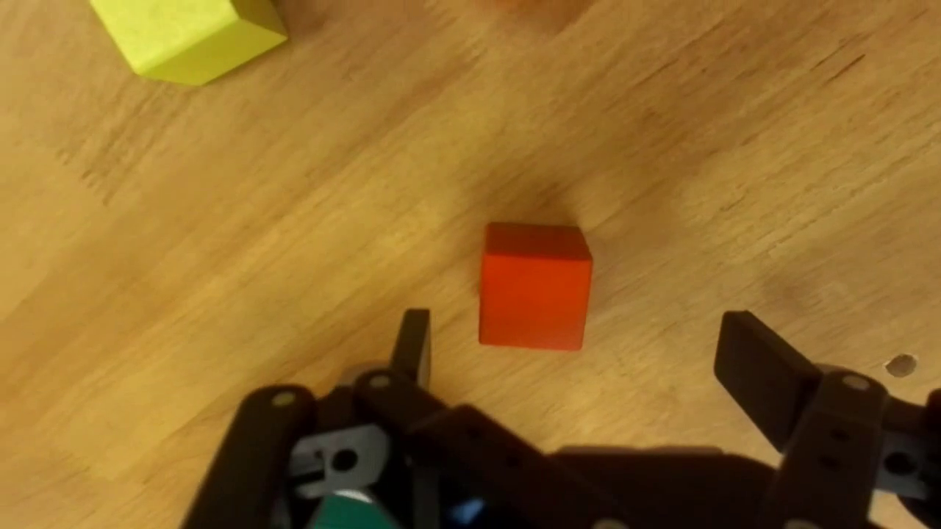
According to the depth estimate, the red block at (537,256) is 0.160 m from the camera.
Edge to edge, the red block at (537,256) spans 0.032 m.
